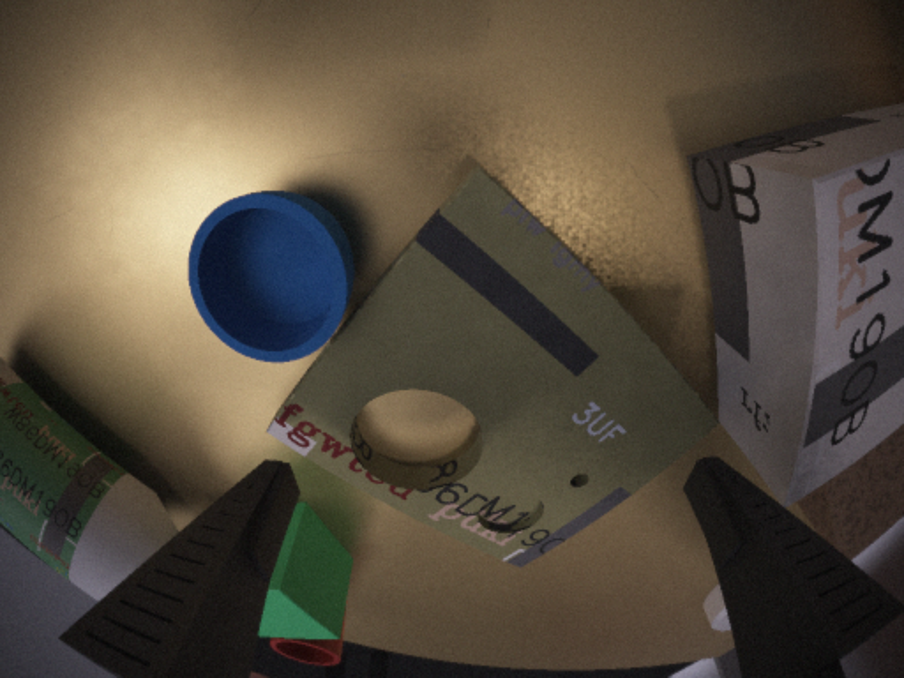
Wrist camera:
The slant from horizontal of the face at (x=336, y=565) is 90 deg.
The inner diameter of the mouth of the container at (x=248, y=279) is 0.033 metres.
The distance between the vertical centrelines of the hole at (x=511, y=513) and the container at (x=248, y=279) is 0.102 metres.
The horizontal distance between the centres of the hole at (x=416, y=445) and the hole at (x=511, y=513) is 0.043 metres.
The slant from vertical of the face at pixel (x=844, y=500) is 53 deg.
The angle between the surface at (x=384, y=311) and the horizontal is 0 deg.
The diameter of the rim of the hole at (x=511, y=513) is 0.022 metres.
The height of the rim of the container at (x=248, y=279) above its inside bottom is 0.013 metres.
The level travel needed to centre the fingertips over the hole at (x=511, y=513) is 0.040 metres.
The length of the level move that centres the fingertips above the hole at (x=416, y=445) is 0.022 metres.
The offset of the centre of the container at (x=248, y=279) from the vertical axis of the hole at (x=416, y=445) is 0.059 metres.
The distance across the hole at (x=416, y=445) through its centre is 0.037 metres.
